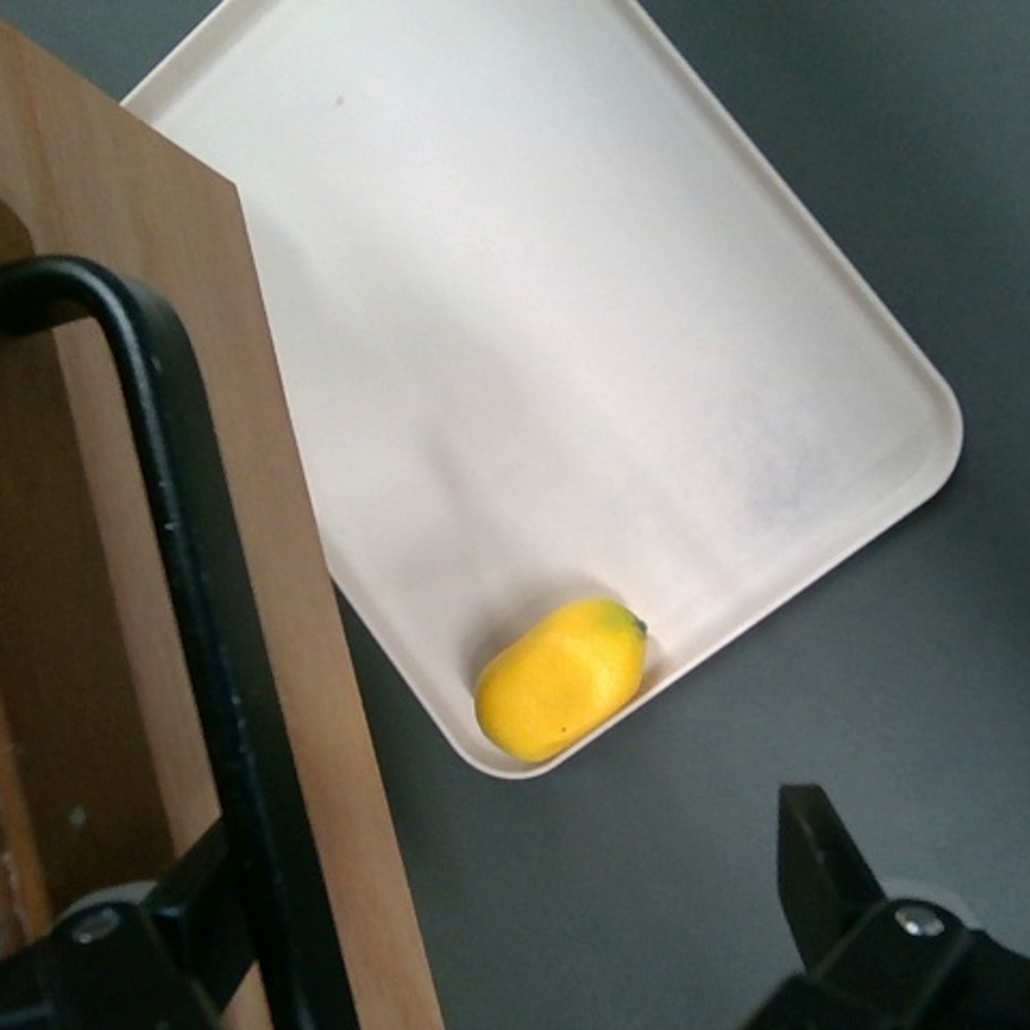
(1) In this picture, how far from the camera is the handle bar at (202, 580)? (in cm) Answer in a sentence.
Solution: From where the picture was taken, the handle bar at (202, 580) is about 11.5 cm away.
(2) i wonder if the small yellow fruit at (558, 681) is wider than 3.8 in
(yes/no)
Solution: No
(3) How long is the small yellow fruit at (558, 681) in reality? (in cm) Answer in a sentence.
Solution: In the real world, the longest dimension of the small yellow fruit at (558, 681) is about 8.1 cm.
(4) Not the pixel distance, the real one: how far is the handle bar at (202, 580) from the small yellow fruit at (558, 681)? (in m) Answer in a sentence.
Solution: A string stretched from the handle bar at (202, 580) to the small yellow fruit at (558, 681) would measure 0.232 m.
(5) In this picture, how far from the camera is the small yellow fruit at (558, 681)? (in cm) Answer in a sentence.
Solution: The small yellow fruit at (558, 681) is at a depth of 33.5 cm.
